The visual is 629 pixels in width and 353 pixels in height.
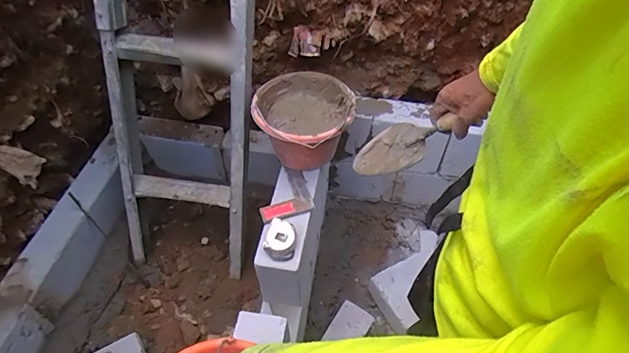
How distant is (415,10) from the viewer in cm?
106.7

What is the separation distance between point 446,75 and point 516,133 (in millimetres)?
980

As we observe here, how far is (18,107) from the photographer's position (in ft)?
3.545

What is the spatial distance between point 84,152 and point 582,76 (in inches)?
57.38

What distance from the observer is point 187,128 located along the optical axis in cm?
145.7

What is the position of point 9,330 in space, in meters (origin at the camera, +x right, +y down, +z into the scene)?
(-0.755, 0.382, 0.994)

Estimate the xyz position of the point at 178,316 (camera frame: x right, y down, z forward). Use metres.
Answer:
(-0.428, 0.441, 1.261)

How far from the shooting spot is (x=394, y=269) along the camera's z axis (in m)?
1.240

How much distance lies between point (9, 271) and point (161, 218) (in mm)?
488

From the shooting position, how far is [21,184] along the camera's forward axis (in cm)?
112.5

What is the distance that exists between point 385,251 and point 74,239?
98.3 centimetres

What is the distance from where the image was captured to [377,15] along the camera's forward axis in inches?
42.73

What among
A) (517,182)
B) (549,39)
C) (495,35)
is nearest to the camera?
(549,39)

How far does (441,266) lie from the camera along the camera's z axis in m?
0.455

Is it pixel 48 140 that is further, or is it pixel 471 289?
pixel 48 140

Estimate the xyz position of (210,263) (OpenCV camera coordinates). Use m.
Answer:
(-0.358, 0.300, 1.383)

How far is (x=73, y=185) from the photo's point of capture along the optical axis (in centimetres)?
126.9

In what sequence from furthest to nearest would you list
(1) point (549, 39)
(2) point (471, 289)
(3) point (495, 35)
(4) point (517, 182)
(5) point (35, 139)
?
(5) point (35, 139)
(3) point (495, 35)
(2) point (471, 289)
(4) point (517, 182)
(1) point (549, 39)

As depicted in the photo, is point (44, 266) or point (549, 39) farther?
point (44, 266)

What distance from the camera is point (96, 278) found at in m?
1.283

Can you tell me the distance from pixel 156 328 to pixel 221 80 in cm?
86.6

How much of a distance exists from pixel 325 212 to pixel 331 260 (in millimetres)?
173

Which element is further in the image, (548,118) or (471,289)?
(471,289)
